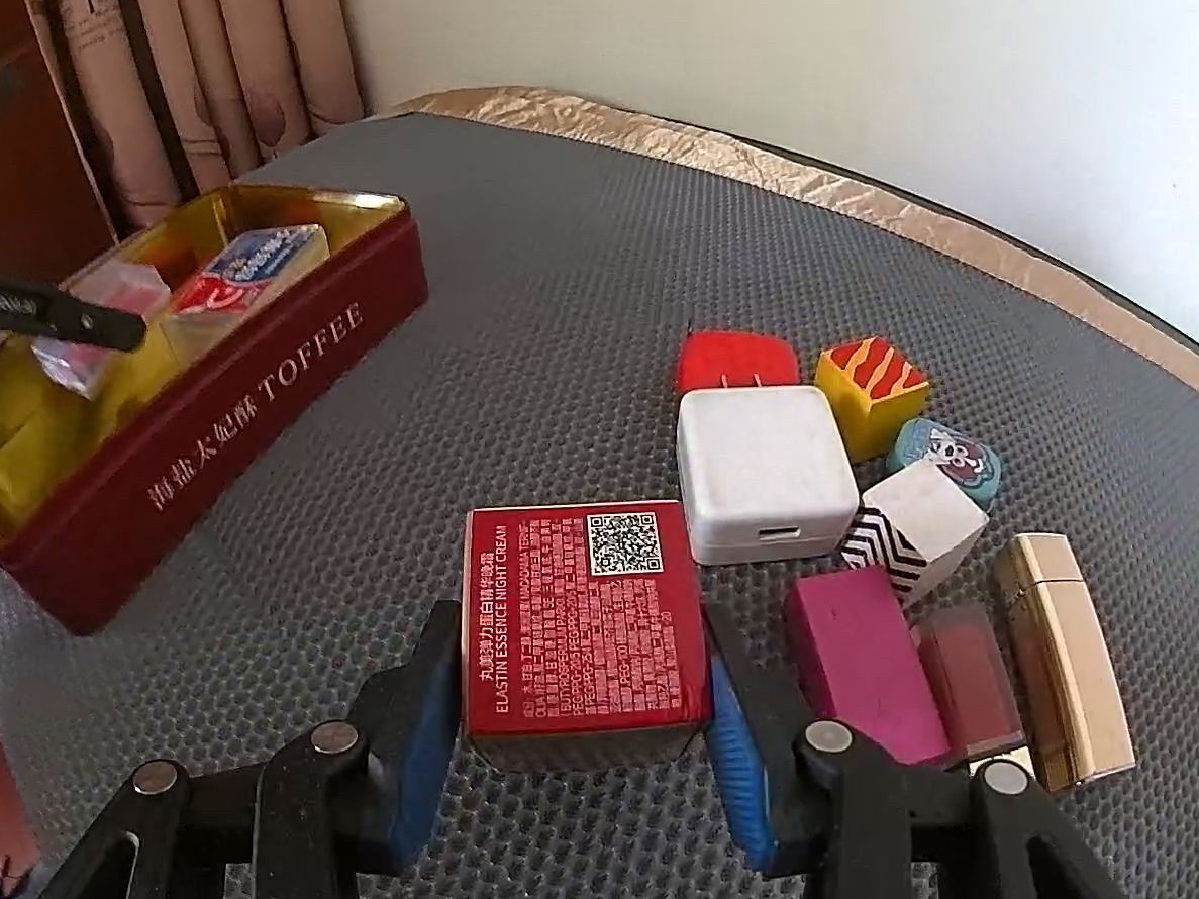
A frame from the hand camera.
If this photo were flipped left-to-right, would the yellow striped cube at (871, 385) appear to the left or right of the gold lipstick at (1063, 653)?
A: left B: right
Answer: B: right
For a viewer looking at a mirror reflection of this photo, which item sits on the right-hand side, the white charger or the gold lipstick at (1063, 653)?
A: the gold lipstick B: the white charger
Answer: B: the white charger
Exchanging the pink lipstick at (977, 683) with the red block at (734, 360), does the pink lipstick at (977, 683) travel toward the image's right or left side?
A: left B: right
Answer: A: left
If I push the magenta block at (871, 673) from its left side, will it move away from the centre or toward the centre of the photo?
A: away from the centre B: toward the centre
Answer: A: away from the centre
